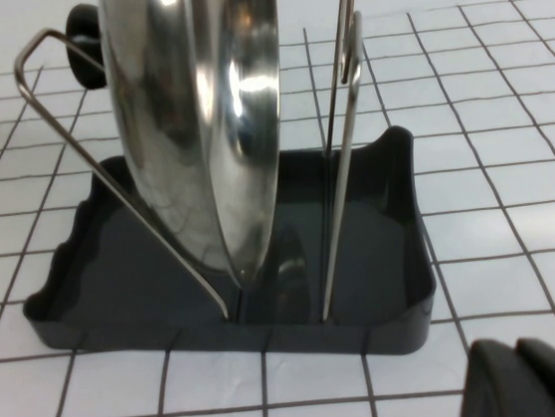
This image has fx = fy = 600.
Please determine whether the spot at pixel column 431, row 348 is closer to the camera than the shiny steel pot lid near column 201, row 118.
no
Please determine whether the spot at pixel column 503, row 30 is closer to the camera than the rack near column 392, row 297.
no
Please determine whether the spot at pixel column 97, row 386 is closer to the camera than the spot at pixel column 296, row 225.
yes
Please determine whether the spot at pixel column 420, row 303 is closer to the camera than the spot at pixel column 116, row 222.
yes
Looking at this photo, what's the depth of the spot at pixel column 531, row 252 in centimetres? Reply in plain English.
From the look of it, the spot at pixel column 531, row 252 is 35.0 cm from the camera.
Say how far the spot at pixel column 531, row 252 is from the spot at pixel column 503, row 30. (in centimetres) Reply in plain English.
The straight-line distance between the spot at pixel column 531, row 252 and the spot at pixel column 503, row 30 is 27.2 cm.
